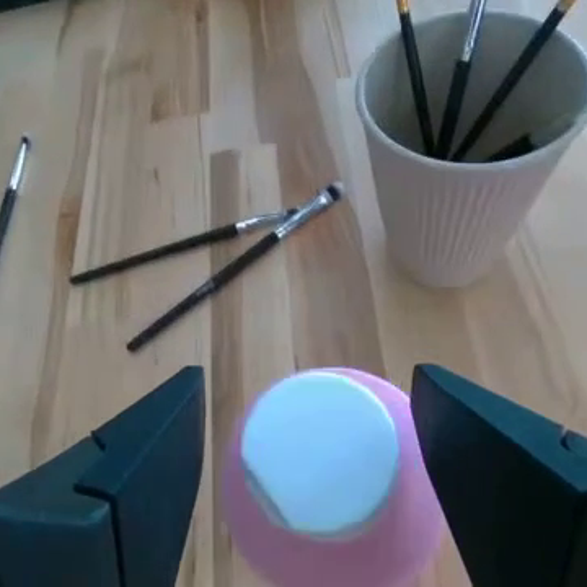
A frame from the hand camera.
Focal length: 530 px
To bring the paper cup at (455, 204) into the middle of the view after focusing on the white cap at (320, 442), should I tell the operator to pan left or right? -> right
Moving from the paper cup at (455, 204) to the pink bottle at (331, 504), does the horizontal pixel coordinate increase? -> no
If you index the photo as a matrix with rows counted from the top, does the paper cup at (455, 204) sit in an earlier row than the white cap at (320, 442)? -> yes
Advising a photographer using on-camera flash on two matching objects: which risks being overexposed, the pink bottle at (331, 504) or the paper cup at (455, 204)? -> the pink bottle
